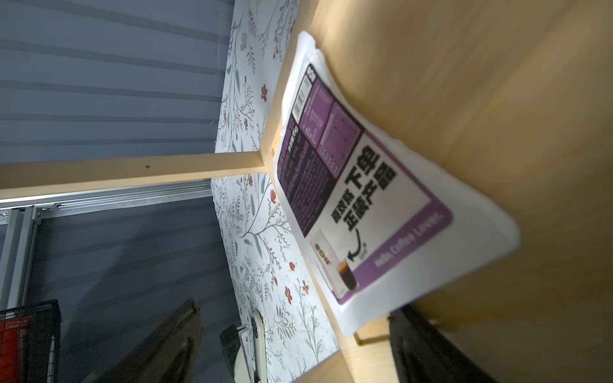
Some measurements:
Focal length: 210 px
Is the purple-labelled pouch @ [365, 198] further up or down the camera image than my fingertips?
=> Up.
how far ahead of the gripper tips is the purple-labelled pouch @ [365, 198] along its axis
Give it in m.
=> Approx. 0.020 m.
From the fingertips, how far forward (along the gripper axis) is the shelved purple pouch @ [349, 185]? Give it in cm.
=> Approx. 2.9 cm.
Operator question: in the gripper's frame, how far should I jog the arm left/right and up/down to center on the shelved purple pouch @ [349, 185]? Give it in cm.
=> Right 2.4 cm; up 4.3 cm.
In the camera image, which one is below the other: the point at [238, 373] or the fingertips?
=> The point at [238, 373].
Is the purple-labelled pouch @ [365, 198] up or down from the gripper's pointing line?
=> Up.
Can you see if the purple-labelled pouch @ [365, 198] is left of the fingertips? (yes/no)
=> No.
